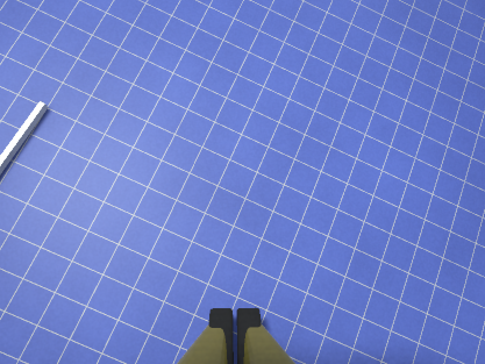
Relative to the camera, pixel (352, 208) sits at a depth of 11.9 centimetres.
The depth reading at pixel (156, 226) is 10.8 centimetres.
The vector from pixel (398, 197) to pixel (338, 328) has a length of 4.6 centimetres.
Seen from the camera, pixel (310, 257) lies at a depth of 11.2 centimetres.
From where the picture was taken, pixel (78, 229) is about 10.4 centimetres away.
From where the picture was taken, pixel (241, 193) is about 11.4 centimetres away.
